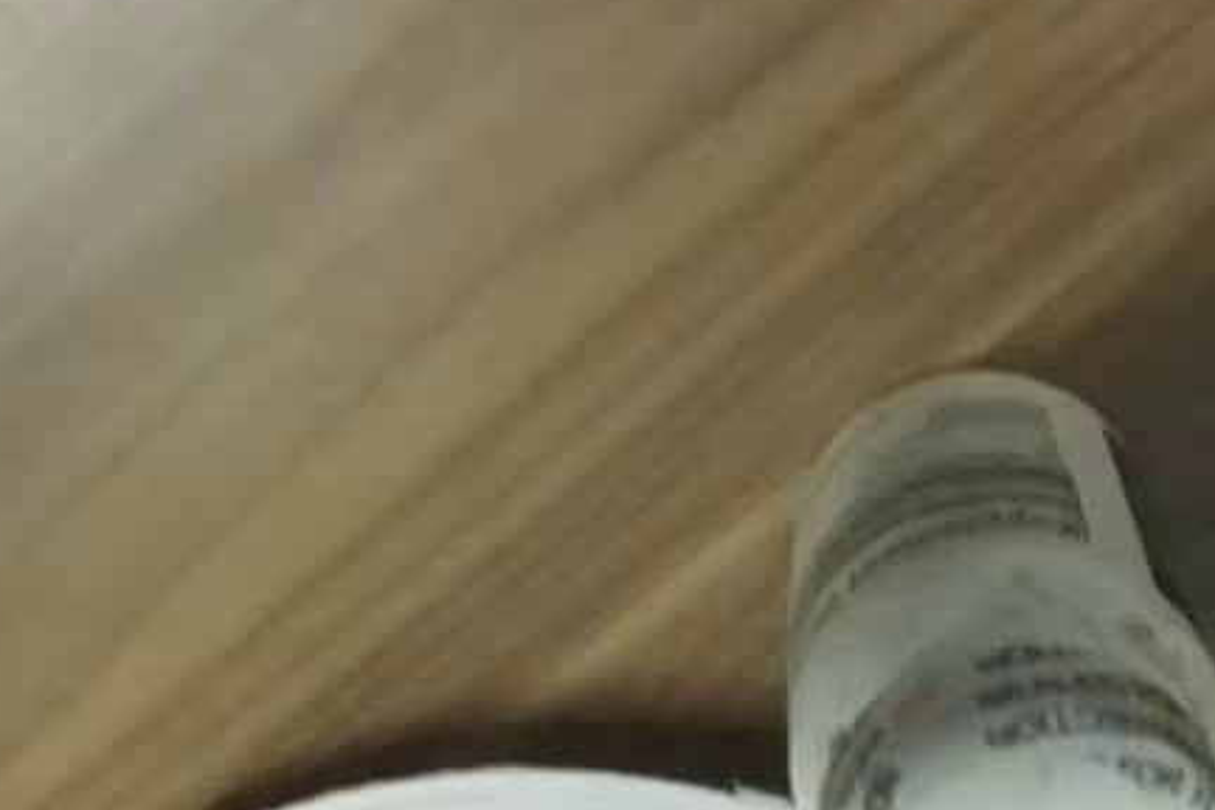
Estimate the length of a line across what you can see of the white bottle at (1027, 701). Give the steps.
Actual size ≈ 4.4 cm
Opposite edges: (787, 769), (1207, 651)
Size in the image = √((1207 − 787)² + (769 − 651)²) = 436 px
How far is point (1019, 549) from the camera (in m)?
0.209
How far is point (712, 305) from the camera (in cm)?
25.6
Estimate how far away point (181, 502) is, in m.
0.271
